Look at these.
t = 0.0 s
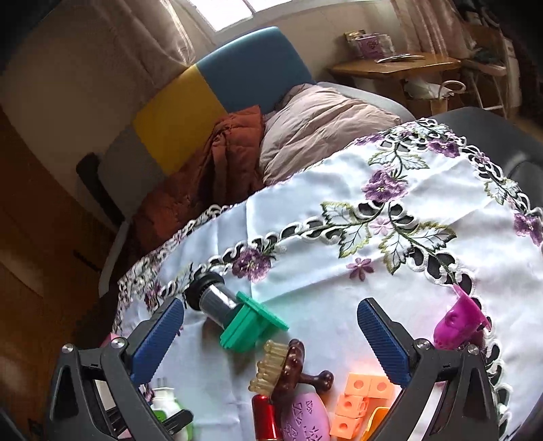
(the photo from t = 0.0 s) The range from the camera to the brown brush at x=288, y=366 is 0.132 m.
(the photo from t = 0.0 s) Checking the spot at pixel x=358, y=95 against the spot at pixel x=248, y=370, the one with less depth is the spot at pixel x=248, y=370.
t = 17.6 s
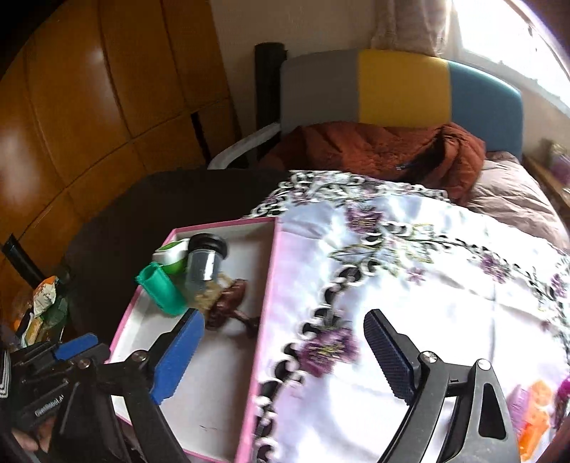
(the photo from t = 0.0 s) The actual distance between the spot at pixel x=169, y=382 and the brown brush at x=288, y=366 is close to 0.210 m.
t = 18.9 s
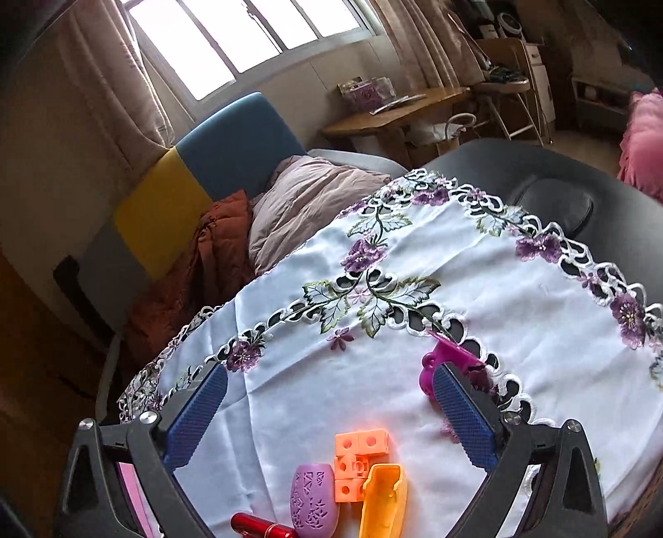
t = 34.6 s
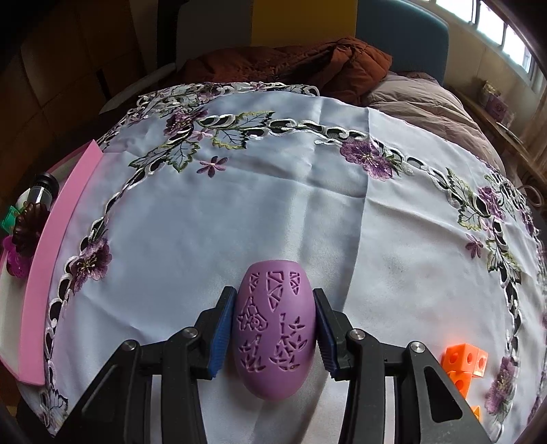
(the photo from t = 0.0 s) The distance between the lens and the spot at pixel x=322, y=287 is 0.217 m.
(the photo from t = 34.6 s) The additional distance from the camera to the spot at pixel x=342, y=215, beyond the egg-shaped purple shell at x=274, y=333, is 0.063 m.
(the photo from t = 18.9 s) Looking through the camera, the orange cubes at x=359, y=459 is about 0.165 m away.
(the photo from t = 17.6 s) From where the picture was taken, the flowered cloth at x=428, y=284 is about 0.226 m away.
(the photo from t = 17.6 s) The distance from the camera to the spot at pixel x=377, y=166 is 0.535 m.
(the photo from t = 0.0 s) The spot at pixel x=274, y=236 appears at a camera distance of 0.296 m.
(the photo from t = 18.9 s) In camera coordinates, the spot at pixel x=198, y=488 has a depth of 0.207 m.
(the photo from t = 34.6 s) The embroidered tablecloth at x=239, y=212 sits 0.153 m from the camera.
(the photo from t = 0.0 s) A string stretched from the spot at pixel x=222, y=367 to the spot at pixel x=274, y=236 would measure 0.188 m.
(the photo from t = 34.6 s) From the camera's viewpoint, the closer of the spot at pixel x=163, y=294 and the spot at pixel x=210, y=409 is the spot at pixel x=210, y=409.
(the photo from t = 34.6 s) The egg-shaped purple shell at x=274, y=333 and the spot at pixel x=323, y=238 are 0.076 m apart.
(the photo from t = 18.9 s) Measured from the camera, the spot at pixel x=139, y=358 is 0.607 m away.
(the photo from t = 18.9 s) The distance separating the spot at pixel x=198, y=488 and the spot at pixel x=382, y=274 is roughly 0.357 m.
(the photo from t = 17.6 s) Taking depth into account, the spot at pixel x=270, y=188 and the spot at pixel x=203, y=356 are 0.340 m apart.
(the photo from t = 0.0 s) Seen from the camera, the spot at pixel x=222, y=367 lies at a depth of 0.207 m.
